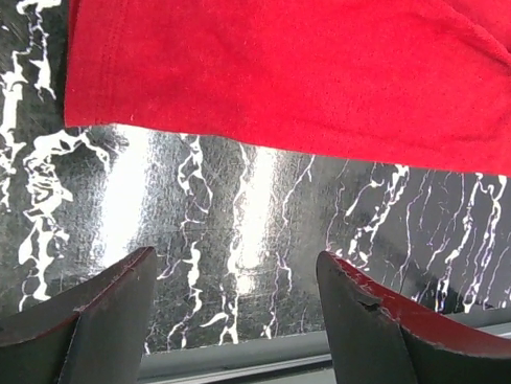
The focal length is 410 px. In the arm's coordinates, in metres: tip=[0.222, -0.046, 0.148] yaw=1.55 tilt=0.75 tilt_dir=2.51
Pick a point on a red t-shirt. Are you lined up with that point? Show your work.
Red t-shirt: at (325, 55)
Spot straight below the gripper: (137, 181)
Gap right in the image ≈ 0.141 m
Gap up in the image ≈ 0.084 m
Image right, in the arm's axes = (cos(yaw), sin(yaw)) = (cos(1.55), sin(1.55)) = (0.021, 1.000)
Image up, in the arm's axes = (-sin(yaw), cos(yaw)) = (-1.000, 0.021)
Move = gap right × image right + gap up × image up = 0.141 × (0.021, 1.000) + 0.084 × (-1.000, 0.021) = (-0.081, 0.143) m
Target = tip + move = (0.222, -0.046) + (-0.081, 0.143) = (0.141, 0.097) m
Distance to move = √((-0.081)² + 0.143²) = 0.164 m
Lined up (within 0.02 m)? 0.164 ≥ 0.02, so no
